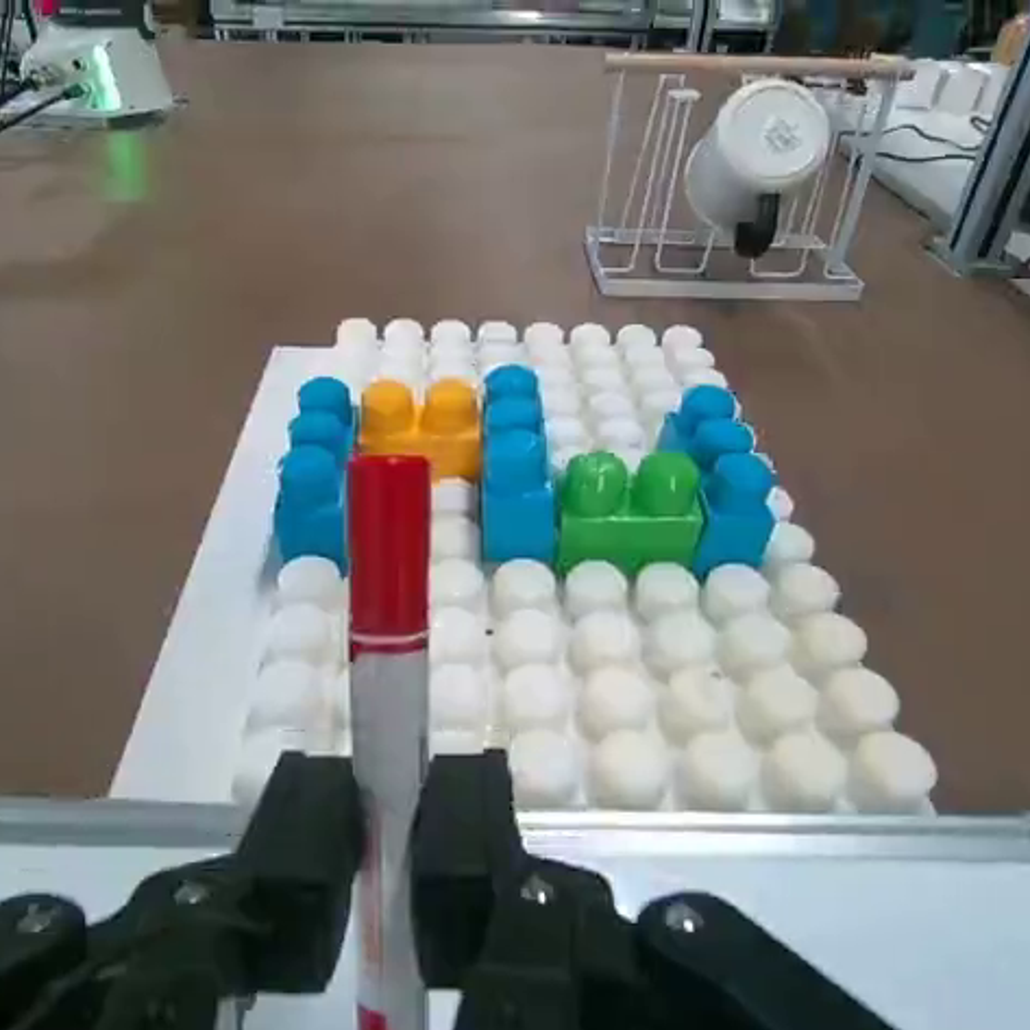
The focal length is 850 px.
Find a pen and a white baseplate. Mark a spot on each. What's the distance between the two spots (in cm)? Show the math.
Pen: at (386, 584), depth ≈ 12.6 cm
White baseplate: at (658, 676), depth ≈ 33.3 cm
Offset in the image plane ≈ 10.5 cm
Depth offset = 33.3 − 12.6 = 20.7 cm
Distance = √(offset in the image plane² + depth offset²) = √(10.5² + 20.7²) = 23.2 cm
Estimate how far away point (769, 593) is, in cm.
37.0
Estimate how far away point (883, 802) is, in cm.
29.0
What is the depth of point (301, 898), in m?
0.106
